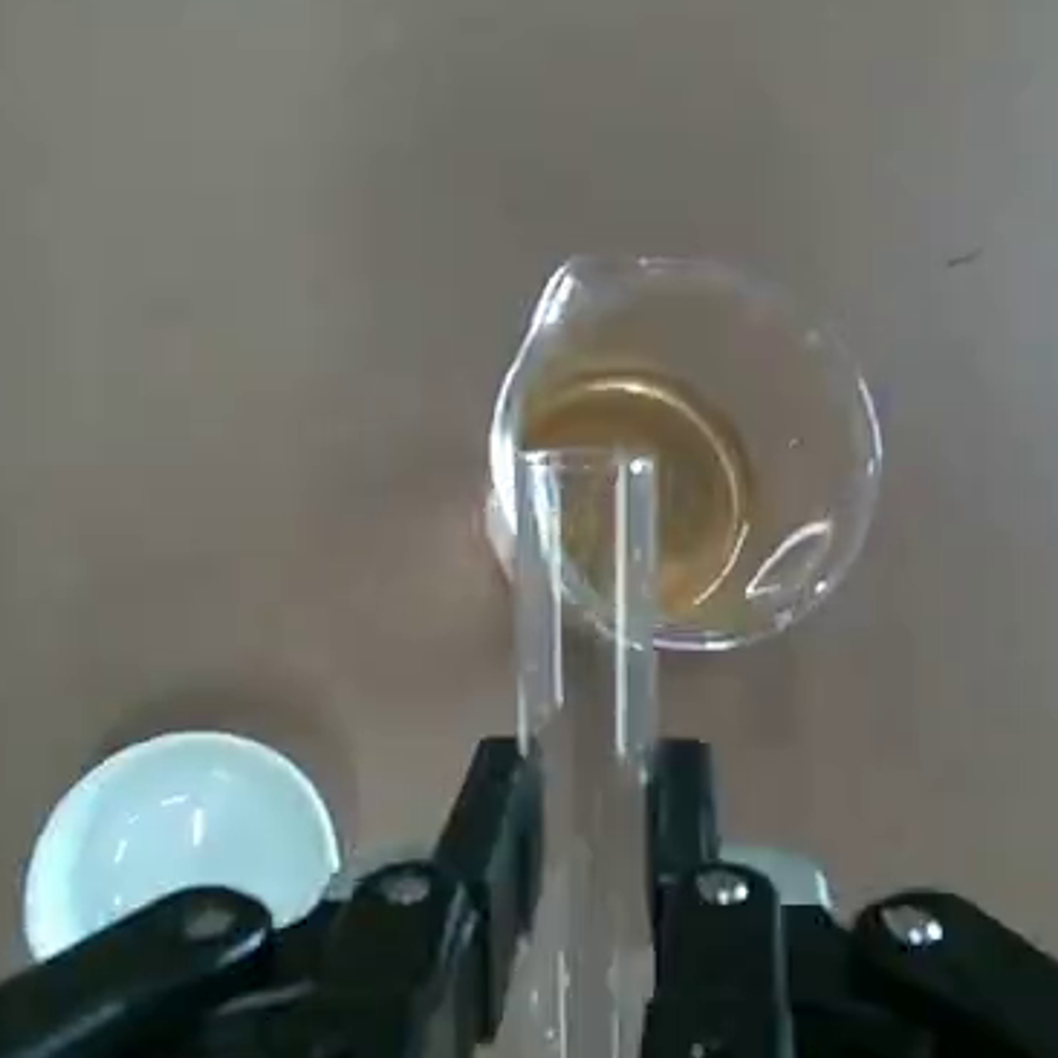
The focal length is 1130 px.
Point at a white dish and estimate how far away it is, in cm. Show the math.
Position in the image: (180, 810)
Edge pixels: (32, 856), (326, 814)
Apparent span = √((326 − 32)² + (856 − 814)²) = 297 px
Physical span ≈ 6.4 cm
Depth = focal length × physical span ÷ apparent span = 1130 × 6.4 ÷ 297 = 24.4 cm
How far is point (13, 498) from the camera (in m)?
0.280
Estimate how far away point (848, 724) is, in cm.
31.7
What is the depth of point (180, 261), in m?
0.300
